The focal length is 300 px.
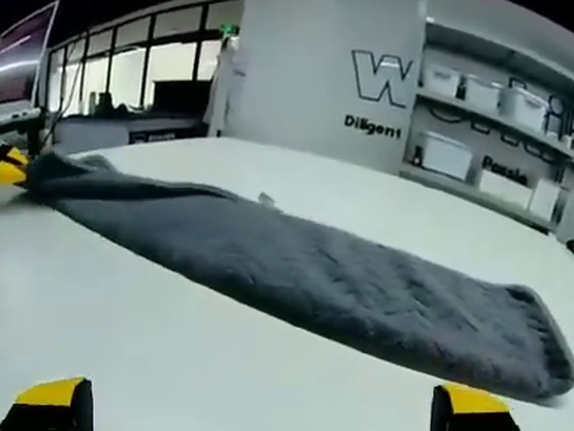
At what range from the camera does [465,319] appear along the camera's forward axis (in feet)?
0.726

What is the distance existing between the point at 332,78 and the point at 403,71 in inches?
25.89

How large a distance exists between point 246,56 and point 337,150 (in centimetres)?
127.0

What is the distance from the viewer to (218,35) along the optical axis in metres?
3.383

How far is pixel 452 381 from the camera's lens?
167 mm

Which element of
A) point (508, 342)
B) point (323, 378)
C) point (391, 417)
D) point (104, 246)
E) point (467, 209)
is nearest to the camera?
point (391, 417)

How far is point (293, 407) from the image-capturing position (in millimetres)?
135

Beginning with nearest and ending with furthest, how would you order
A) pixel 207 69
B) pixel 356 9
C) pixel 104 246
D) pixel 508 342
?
pixel 508 342, pixel 104 246, pixel 356 9, pixel 207 69

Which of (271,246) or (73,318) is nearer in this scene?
(73,318)

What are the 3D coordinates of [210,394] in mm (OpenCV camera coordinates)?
(-38, 91, 132)

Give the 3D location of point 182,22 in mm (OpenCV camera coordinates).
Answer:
(-1357, -2781, 3482)

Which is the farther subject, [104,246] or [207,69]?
[207,69]

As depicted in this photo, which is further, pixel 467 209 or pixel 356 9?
pixel 356 9

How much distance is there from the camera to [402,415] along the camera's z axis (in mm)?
135

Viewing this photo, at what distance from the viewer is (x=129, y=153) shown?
0.715 m

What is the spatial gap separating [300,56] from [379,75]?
2.402 feet

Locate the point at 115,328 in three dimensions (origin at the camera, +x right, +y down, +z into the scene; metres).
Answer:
(-0.107, 0.069, 0.160)

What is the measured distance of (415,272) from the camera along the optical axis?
284 millimetres

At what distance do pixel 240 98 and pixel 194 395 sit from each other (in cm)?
298.5

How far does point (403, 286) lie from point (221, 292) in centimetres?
16.3

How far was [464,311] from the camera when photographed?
0.235 meters

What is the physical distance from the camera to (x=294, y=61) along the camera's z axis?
101.91 inches

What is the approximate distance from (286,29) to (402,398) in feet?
9.889
